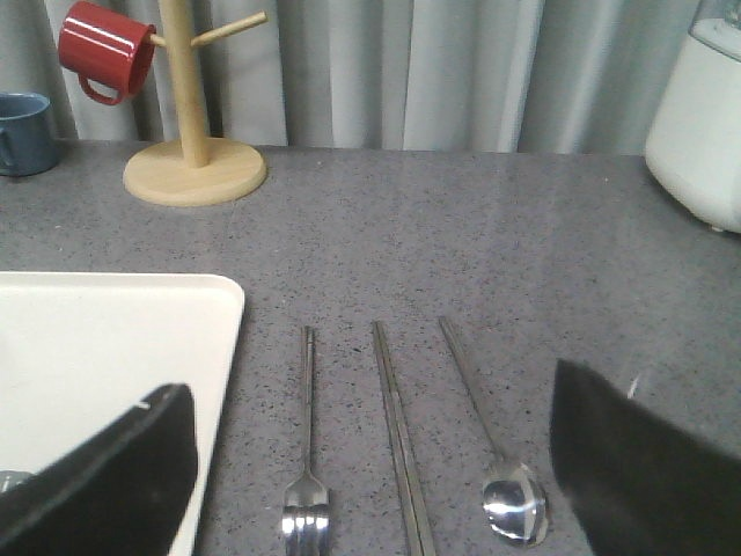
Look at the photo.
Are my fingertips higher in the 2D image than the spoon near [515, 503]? Yes.
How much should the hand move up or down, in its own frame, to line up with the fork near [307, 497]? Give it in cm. It's 15.5 cm down in the gripper's frame.
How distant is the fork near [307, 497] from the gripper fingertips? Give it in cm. Around 21.7 cm, I'd say.
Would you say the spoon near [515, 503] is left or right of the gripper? Easy: right.
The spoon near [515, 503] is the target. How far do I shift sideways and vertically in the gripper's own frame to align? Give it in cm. You'd move 8.0 cm right and 16.8 cm down.
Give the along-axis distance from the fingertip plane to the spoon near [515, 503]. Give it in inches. Close to 6.2 in.
